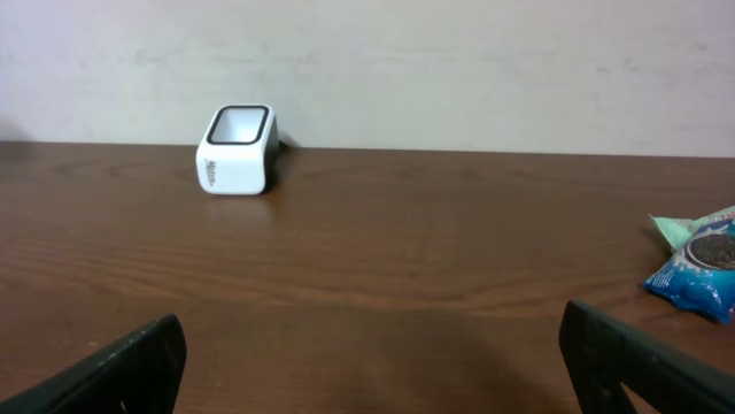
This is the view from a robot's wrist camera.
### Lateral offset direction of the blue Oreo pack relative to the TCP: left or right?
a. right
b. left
a. right

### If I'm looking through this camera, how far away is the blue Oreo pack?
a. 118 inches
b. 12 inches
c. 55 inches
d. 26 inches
b. 12 inches

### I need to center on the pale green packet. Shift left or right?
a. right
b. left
a. right

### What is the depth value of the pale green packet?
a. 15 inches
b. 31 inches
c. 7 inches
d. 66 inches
a. 15 inches

